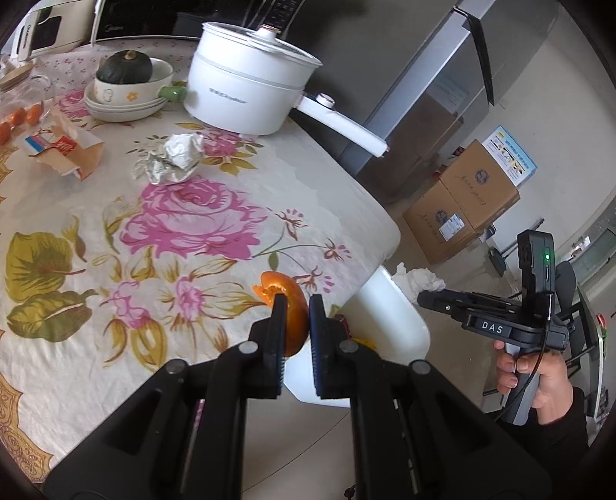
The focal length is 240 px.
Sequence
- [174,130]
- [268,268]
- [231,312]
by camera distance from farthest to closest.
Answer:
[174,130] → [268,268] → [231,312]

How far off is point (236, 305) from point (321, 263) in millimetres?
127

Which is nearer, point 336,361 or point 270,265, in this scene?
point 336,361

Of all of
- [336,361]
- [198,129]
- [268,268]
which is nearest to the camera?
[336,361]

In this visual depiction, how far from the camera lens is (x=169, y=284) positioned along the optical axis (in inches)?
7.80

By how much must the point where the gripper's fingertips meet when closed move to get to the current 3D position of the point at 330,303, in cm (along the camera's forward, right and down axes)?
(13.7, 3.9, 3.7)

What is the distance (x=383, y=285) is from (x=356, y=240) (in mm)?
143

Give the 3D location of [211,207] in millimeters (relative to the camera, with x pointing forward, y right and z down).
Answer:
(272, -104, -42)

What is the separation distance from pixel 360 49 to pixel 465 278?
4.660 ft

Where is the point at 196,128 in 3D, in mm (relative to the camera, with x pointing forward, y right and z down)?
(349, -176, -197)

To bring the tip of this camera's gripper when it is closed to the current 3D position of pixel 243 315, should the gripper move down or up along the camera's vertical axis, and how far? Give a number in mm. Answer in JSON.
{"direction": "down", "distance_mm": 35}

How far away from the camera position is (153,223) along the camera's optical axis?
0.224 metres

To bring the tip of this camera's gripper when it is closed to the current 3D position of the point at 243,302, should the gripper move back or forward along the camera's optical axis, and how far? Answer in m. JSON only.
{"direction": "forward", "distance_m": 0.092}

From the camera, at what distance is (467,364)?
830mm

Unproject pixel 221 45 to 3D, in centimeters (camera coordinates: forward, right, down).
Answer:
(24.7, -11.3, -29.2)

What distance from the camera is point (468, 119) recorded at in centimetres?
70.9

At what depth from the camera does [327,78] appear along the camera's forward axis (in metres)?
0.569

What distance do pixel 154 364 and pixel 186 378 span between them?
0.448 ft

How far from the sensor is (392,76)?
44.0cm

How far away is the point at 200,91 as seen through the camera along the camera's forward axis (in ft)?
1.013

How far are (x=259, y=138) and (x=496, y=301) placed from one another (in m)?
0.460

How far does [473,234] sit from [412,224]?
1.125ft

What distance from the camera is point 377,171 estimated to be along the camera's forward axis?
0.669 metres

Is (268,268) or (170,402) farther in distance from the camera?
(268,268)

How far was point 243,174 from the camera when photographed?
1.096 ft

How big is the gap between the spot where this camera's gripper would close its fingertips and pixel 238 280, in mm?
121

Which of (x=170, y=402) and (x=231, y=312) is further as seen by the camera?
(x=231, y=312)
